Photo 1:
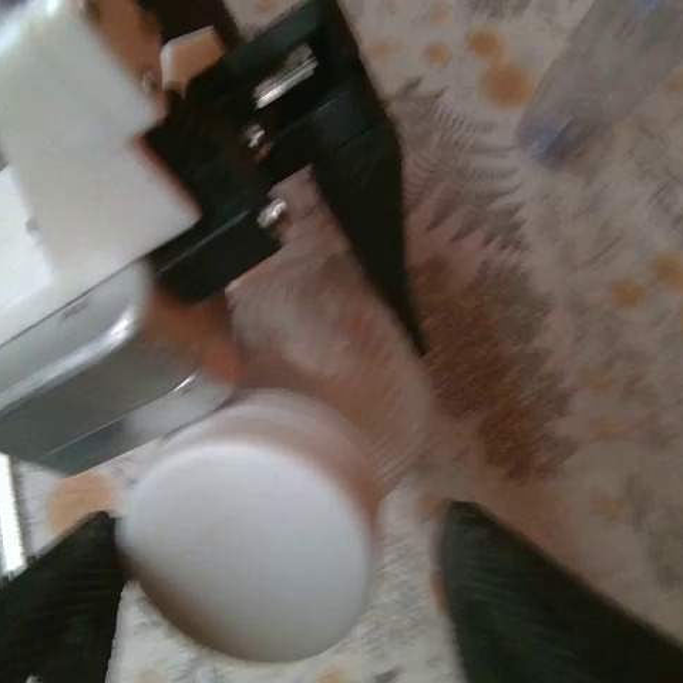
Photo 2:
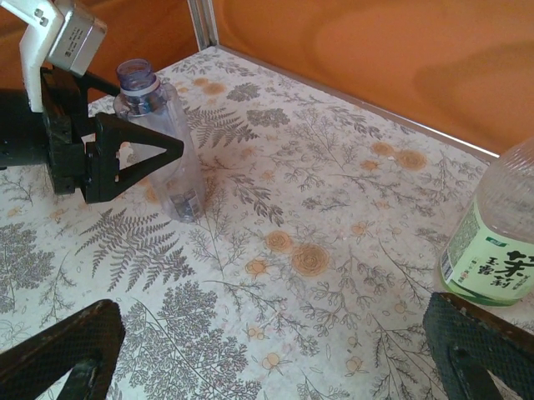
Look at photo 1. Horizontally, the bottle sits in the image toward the right.
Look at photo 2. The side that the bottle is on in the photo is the left.
